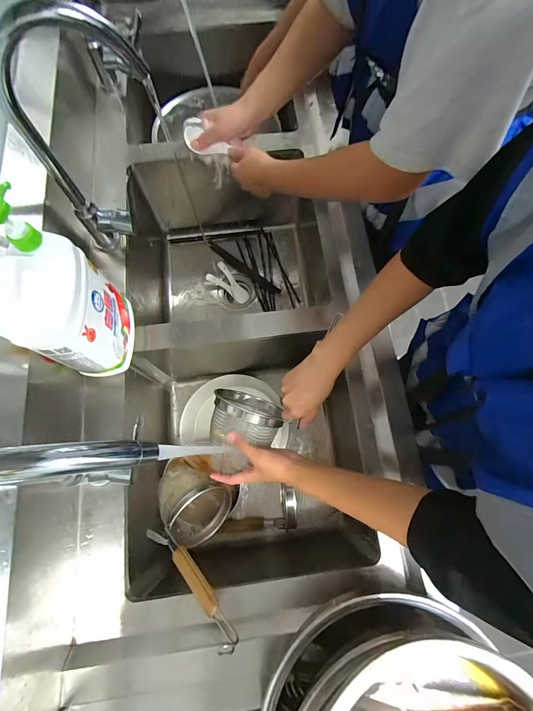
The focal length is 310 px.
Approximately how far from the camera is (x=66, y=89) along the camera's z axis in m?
0.75

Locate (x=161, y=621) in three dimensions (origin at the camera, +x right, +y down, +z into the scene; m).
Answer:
(-0.152, 0.393, 0.436)

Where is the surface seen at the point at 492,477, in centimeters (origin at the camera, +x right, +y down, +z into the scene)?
(16.4, 9.0, 21.0)

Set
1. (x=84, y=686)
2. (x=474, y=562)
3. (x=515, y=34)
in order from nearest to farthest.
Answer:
(x=474, y=562), (x=515, y=34), (x=84, y=686)

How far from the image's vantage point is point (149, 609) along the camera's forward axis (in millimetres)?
441

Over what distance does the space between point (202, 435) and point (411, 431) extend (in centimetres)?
44.9

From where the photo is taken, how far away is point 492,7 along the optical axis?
26.3 cm

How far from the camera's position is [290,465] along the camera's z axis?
1.472 feet

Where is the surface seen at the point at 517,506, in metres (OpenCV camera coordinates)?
(0.165, 0.100, 0.189)

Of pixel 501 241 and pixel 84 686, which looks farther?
pixel 84 686

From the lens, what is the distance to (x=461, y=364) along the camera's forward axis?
0.30m

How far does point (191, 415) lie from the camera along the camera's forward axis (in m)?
0.73

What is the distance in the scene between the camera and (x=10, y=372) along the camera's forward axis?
18.88 inches

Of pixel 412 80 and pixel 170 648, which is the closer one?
pixel 412 80

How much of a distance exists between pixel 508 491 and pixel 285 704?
1.357 ft

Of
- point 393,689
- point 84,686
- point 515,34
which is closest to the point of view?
point 515,34

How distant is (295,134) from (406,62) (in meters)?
0.45

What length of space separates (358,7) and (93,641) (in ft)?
3.17

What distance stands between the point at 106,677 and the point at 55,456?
0.41m

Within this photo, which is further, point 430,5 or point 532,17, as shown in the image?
point 430,5

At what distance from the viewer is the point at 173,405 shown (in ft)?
2.53

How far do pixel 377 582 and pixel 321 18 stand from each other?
0.87 metres

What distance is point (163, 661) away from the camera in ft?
1.33
